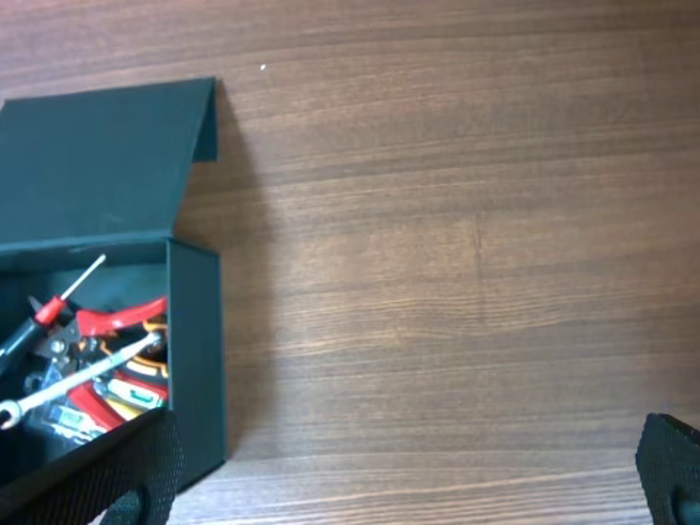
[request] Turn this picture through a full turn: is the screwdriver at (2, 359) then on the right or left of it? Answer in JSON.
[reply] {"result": "left"}
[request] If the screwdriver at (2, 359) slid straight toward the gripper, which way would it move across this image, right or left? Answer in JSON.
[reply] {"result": "right"}
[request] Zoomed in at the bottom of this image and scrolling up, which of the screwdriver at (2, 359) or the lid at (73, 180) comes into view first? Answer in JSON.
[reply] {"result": "the screwdriver"}
